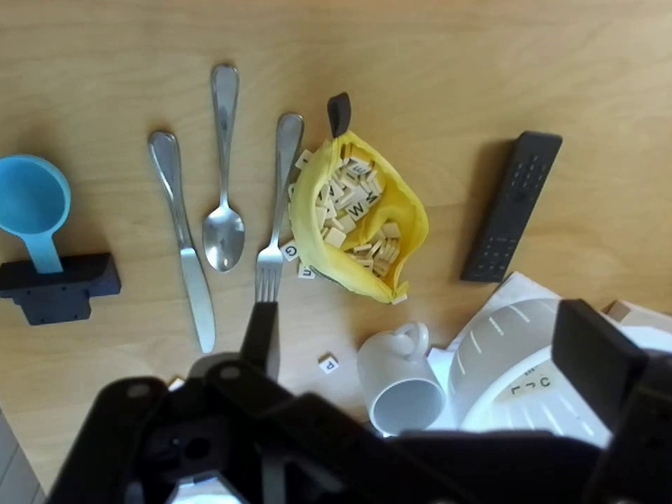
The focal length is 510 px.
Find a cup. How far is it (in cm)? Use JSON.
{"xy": [389, 364], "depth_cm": 54.5}
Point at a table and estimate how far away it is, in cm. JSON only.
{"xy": [634, 160], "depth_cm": 55.7}
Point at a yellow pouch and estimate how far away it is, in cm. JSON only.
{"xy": [411, 213], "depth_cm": 50.5}
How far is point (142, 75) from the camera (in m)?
0.438
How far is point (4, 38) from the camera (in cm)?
40.9
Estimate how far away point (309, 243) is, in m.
0.496
